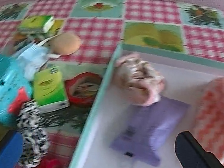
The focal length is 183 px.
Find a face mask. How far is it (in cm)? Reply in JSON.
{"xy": [35, 59], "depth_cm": 30.2}
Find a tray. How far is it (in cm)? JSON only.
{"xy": [91, 121], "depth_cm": 21.9}
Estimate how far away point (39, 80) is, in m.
0.265
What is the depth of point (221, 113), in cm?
17.9
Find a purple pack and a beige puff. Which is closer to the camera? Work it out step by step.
Purple pack: pixel (149, 130), depth ≈ 19.3 cm
Beige puff: pixel (66, 44), depth ≈ 31.6 cm
Compare the depths: 19.3 < 31.6
Closer: purple pack
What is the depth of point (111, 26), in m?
0.353
